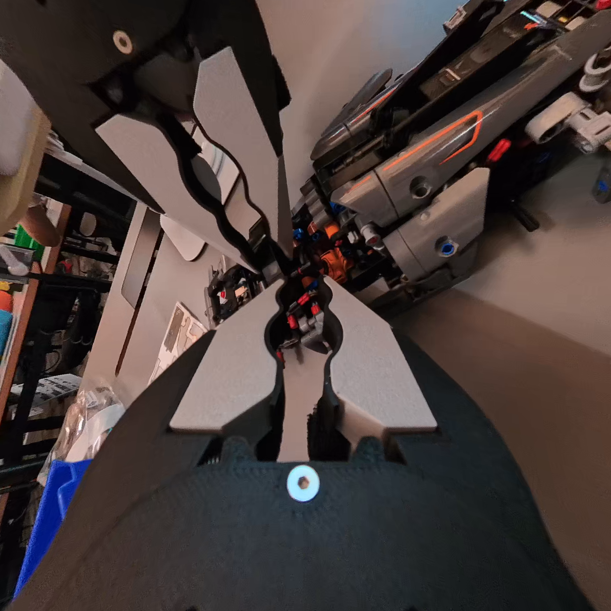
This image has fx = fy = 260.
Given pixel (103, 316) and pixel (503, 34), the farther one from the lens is pixel (103, 316).
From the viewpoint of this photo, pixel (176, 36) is 9.3cm away.
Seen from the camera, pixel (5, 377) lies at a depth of 129.0cm.
